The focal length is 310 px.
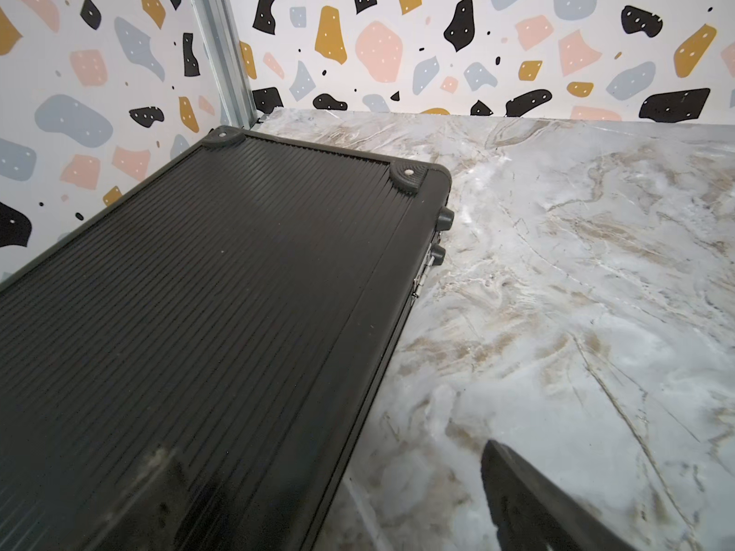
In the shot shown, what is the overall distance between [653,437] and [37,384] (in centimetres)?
29.3

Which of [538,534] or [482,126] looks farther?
[482,126]

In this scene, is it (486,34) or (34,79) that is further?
(486,34)

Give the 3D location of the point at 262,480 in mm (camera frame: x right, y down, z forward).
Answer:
(-35, 65, 98)

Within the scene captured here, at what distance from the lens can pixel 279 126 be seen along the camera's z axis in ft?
1.374

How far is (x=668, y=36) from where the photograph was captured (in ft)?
1.147

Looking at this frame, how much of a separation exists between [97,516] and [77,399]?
0.048 m

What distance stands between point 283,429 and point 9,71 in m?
0.320

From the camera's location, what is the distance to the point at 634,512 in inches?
5.87

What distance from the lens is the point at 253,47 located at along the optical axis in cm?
41.5

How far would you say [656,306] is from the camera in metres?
0.223

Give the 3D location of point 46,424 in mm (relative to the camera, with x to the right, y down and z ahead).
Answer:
(-128, 55, 107)

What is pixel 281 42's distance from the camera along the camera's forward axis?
40.6 centimetres

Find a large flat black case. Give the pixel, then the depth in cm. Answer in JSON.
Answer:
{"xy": [185, 333], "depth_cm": 13.6}

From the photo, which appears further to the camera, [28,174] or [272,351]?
[28,174]

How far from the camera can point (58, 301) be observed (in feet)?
0.477

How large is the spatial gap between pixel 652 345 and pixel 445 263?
0.128 m

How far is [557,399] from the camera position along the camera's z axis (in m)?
0.181
